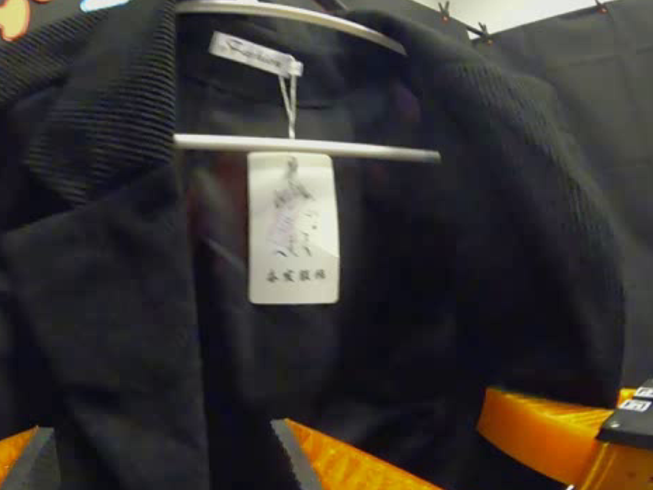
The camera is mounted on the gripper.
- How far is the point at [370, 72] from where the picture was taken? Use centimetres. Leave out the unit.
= 27.6
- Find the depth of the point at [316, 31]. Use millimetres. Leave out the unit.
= 268
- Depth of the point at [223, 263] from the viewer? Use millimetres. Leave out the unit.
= 233
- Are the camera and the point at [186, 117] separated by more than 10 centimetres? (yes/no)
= yes
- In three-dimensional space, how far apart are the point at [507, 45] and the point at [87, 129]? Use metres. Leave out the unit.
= 1.311
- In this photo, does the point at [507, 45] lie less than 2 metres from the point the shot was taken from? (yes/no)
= yes
